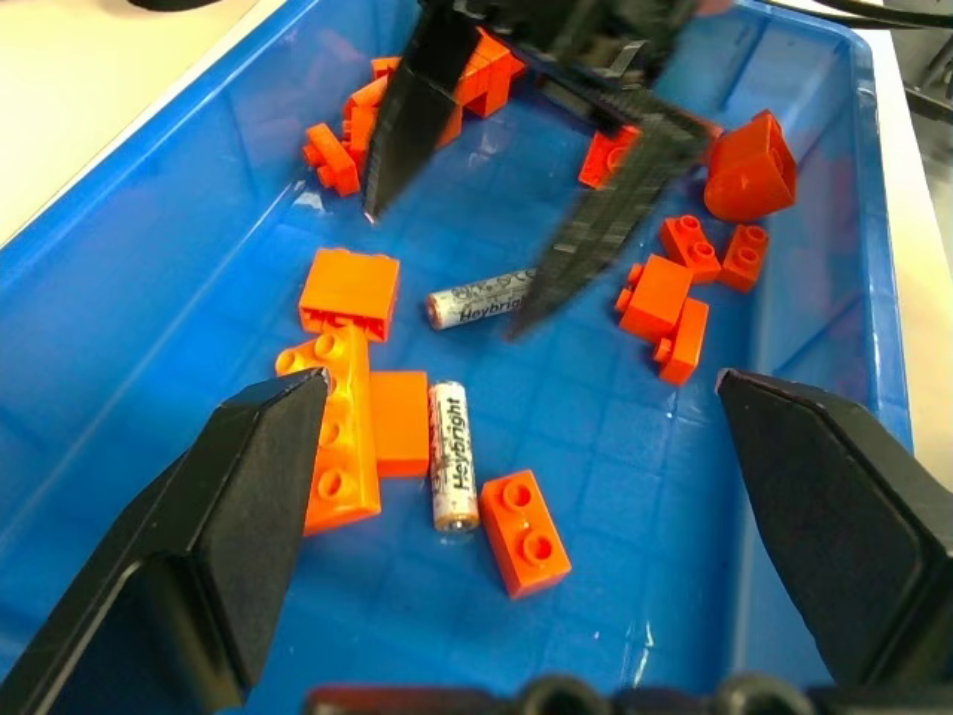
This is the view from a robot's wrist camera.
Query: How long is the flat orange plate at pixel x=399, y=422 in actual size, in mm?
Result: 32 mm.
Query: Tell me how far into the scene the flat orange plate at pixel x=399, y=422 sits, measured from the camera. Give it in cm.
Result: 17 cm.
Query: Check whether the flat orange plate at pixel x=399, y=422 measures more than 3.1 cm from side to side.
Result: Nope.
